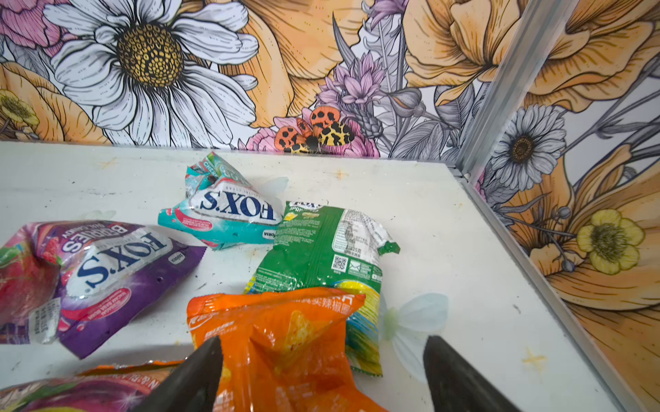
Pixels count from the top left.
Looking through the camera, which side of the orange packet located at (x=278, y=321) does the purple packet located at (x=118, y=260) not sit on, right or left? right
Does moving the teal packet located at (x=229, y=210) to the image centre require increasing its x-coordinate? yes
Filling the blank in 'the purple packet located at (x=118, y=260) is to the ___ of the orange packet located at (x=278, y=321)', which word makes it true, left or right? left
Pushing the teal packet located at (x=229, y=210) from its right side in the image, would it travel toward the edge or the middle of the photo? the edge
